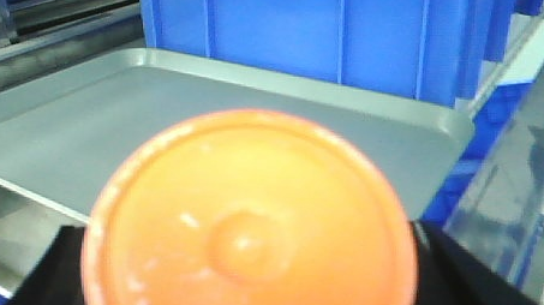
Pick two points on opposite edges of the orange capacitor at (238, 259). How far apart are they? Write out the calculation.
Real size ≈ 5.1 cm
Endpoints: (81, 259), (417, 259)
Size in the image = 417 - 81 = 336 px
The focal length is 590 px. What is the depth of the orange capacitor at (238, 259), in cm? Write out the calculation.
Distance from the camera = focal length * real size / size in the image = 590 * 5.1 / 336 = 9.0 cm
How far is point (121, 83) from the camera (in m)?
0.554
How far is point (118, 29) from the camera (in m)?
0.669
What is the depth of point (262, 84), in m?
0.534
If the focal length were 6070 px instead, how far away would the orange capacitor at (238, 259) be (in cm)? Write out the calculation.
Distance from the camera = focal length * real size / size in the image = 6070 * 5.1 / 336 = 92.1 cm
